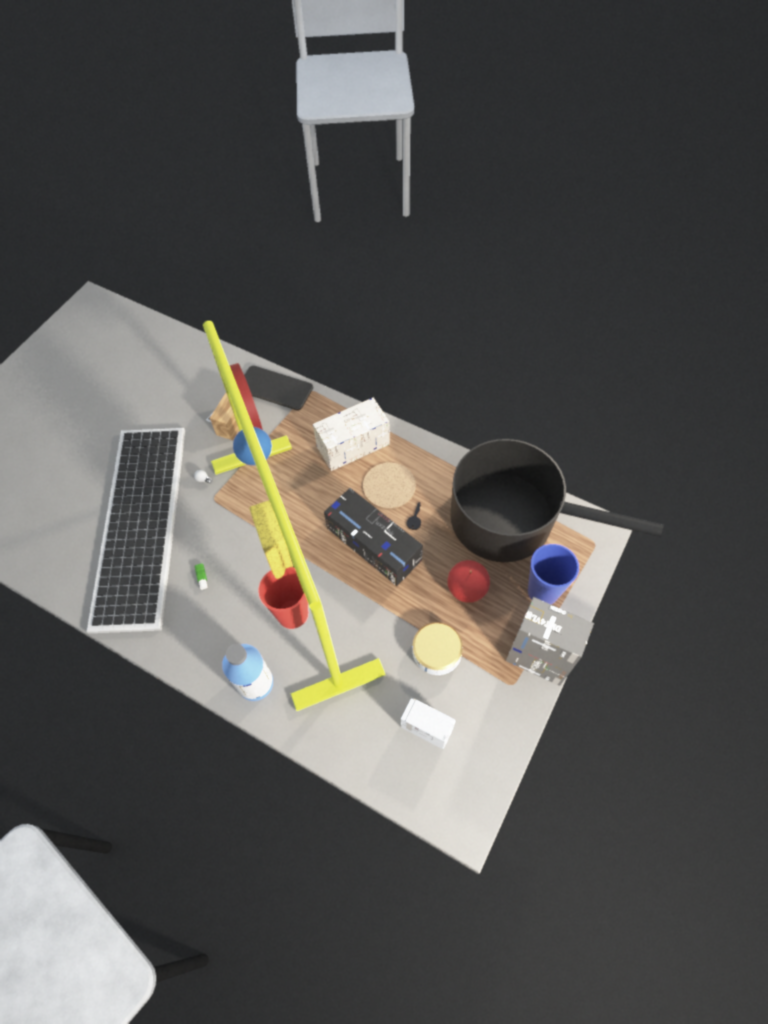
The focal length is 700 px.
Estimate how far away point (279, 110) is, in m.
3.410
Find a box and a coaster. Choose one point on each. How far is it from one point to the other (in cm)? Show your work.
Box: at (373, 536), depth ≈ 126.0 cm
Coaster: at (389, 485), depth ≈ 138.5 cm
Offset in the image plane ≈ 10.0 cm
Depth offset = 138.5 - 126.0 = 12.5 cm
Straight-line distance = √(offset in the image plane² + depth offset²) = √(10.0² + 12.5²) = 16.0 cm
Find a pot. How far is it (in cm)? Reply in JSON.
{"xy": [517, 501], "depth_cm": 136.2}
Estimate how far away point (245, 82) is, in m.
3.529
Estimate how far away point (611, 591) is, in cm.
217.5
